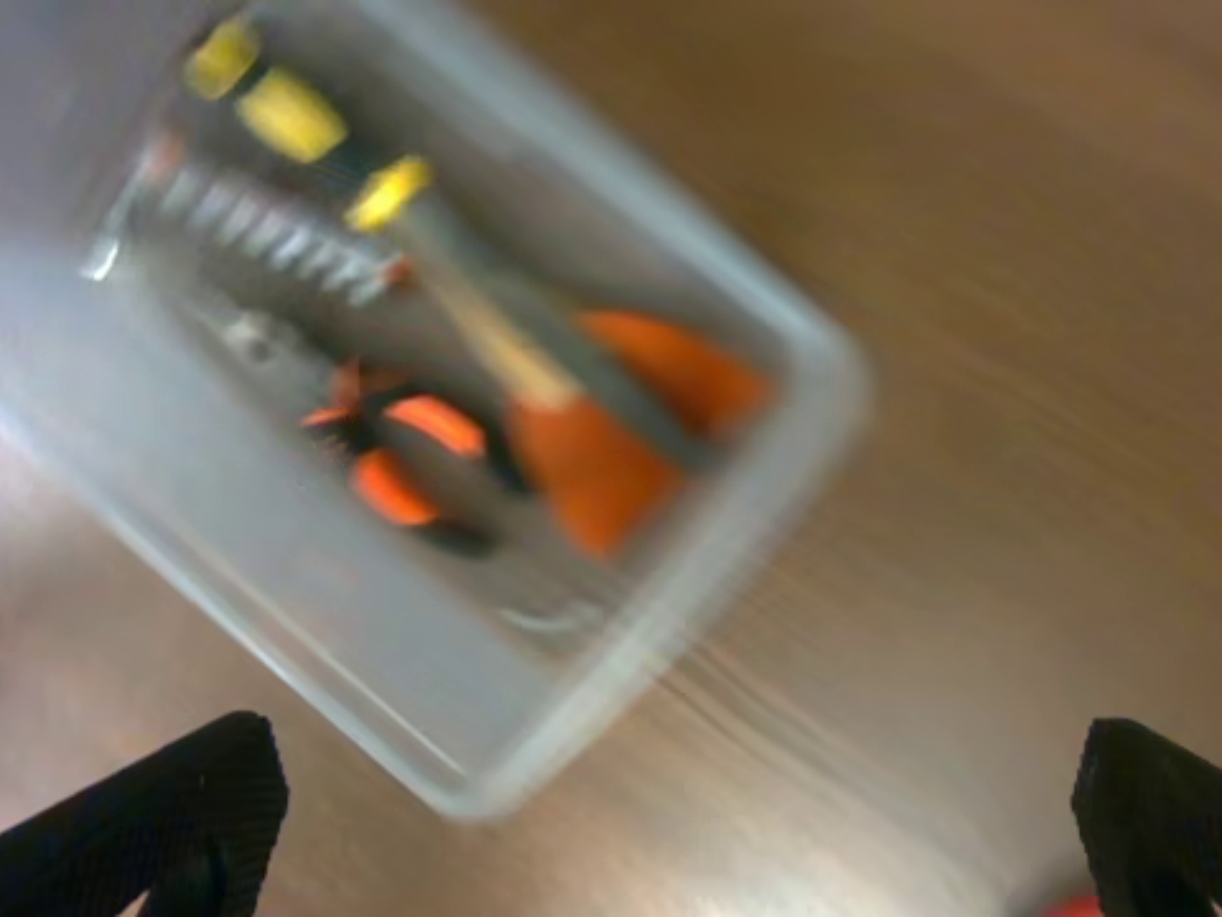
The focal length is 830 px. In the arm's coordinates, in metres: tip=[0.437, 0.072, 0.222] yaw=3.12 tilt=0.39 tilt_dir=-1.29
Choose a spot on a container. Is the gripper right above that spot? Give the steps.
Container: at (472, 663)
Where the gripper would land: (751, 509)
Offset right in the image: about -0.117 m
Offset up in the image: about -0.069 m
Image right, in the arm's axes = (cos(yaw), sin(yaw)) = (cos(3.12), sin(3.12)) = (-1.000, 0.022)
Image up, in the arm's axes = (-sin(yaw), cos(yaw)) = (-0.022, -1.000)
Move = offset right * image right + offset up * image up = -0.117 * (-1.000, 0.022) + (-0.069) * (-0.022, -1.000) = (0.119, 0.066) m
Goal = tip + move = (0.437, 0.072) + (0.119, 0.066) = (0.556, 0.138) m
Distance to move = sqrt(0.119^2 + 0.066^2) = 0.136 m
Lined up (within 0.02 m)? 0.136 >= 0.02, so no
